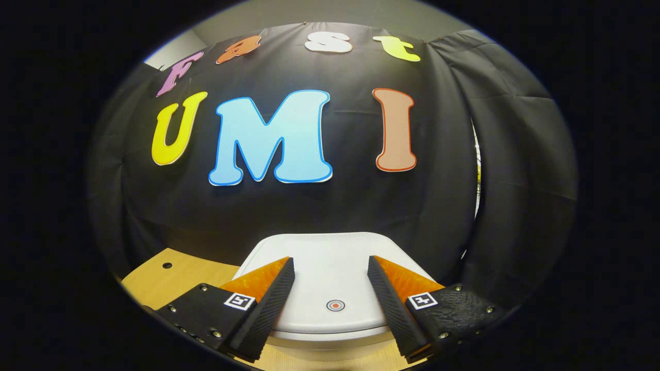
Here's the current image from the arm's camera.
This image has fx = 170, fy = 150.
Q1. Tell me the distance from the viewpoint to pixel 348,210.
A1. 0.458 m

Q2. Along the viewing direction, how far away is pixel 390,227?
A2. 0.522 m

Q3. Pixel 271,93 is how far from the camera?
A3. 0.377 m

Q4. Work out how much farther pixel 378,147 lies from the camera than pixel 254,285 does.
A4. 0.353 m

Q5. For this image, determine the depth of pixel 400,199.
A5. 0.502 m

